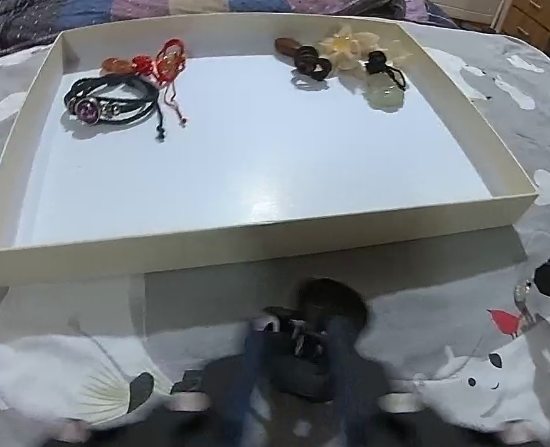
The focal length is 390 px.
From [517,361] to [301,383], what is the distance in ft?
0.45

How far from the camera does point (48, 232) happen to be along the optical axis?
0.644ft

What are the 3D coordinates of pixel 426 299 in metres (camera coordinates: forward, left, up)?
(0.196, -0.082, -0.041)

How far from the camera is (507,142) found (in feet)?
0.98

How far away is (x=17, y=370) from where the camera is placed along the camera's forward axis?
5.82 inches

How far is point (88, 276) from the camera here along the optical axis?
180 millimetres

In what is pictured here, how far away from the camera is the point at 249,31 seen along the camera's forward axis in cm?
32.4

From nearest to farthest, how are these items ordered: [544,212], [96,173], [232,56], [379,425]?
[379,425], [96,173], [544,212], [232,56]

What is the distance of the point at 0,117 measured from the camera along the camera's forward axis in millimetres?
253

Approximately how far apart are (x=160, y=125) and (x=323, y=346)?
193 mm

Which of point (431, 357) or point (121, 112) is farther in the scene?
point (121, 112)

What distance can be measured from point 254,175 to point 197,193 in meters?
0.04

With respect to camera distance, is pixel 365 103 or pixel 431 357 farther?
pixel 365 103

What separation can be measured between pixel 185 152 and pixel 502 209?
20.5 cm

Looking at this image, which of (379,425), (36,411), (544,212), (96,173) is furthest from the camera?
(544,212)

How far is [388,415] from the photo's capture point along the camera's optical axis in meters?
0.08

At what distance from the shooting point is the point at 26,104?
8.57 inches

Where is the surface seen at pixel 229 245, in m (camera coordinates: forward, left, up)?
(0.181, 0.022, -0.010)

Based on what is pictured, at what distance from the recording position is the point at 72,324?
6.58 inches

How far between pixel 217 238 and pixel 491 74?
383 mm

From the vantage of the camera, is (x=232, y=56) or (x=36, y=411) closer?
(x=36, y=411)

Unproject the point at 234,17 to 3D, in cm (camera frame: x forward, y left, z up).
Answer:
(31.4, 3.8, 18.6)

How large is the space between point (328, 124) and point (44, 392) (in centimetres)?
24.9
